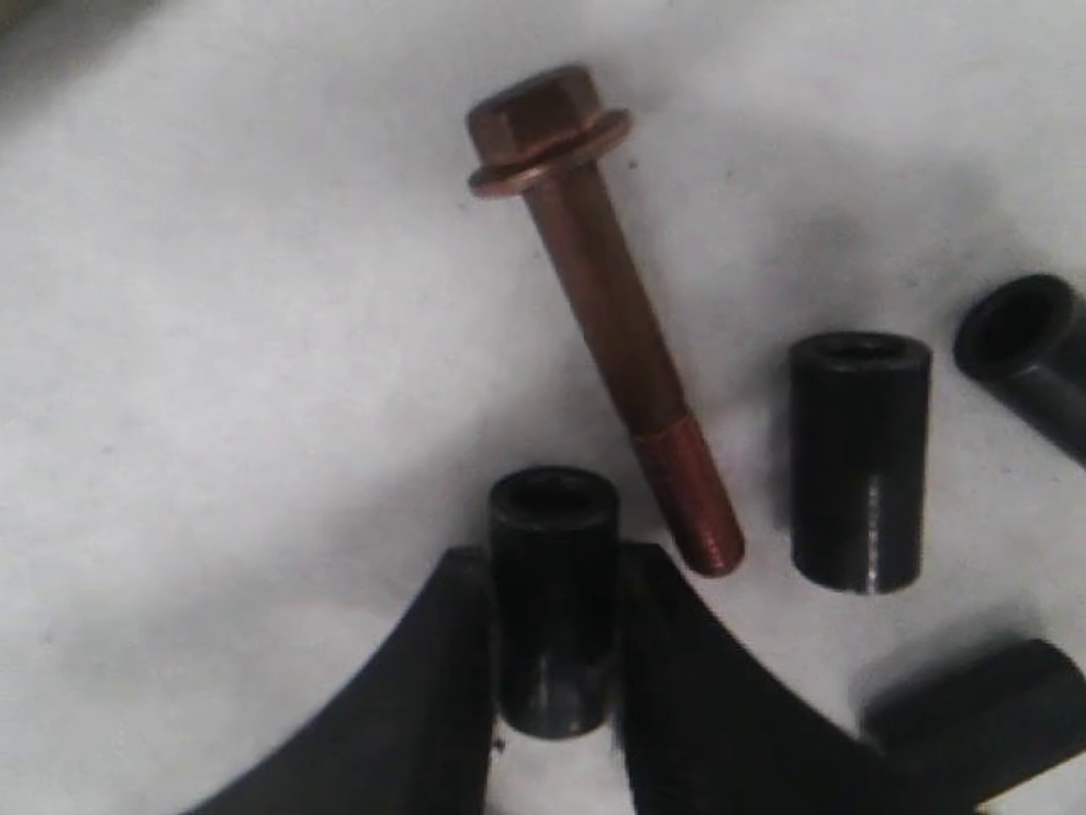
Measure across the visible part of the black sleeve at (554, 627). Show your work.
True size ~ 3.5 cm
Edge pixels: (554, 466), (554, 739)
Apparent size = 739 - 466 = 273 px
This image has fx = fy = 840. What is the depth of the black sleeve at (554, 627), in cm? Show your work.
Depth = focal length * true size / apparent size = 840 * 3.5 / 273 = 10.8 cm
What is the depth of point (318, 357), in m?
0.108
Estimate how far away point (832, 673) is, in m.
0.140
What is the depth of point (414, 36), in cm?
9.8
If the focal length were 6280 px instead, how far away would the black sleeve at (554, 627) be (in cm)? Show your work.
Depth = focal length * true size / apparent size = 6280 * 3.5 / 273 = 80.5 cm
